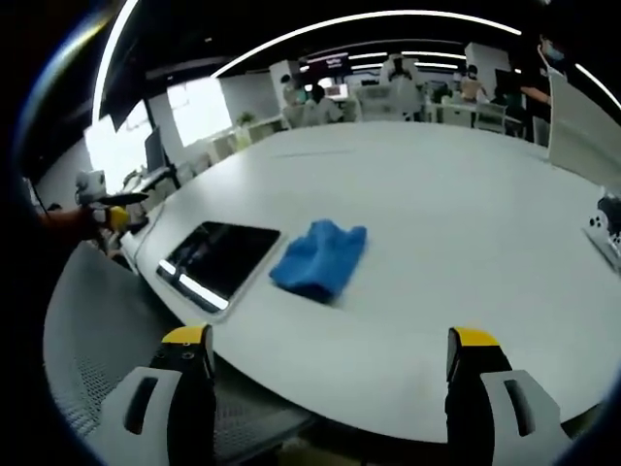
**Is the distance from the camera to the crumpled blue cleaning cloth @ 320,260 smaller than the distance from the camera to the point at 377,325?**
nope

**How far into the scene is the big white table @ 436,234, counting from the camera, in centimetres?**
23.7 centimetres or so.

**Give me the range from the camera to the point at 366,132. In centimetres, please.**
Approximately 76.0 centimetres.

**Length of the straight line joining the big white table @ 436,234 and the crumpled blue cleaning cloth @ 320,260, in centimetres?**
Approximately 15.5 centimetres.

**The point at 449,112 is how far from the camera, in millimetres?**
About 2164 millimetres.

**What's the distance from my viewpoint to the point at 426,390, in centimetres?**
Close to 10.8 centimetres.

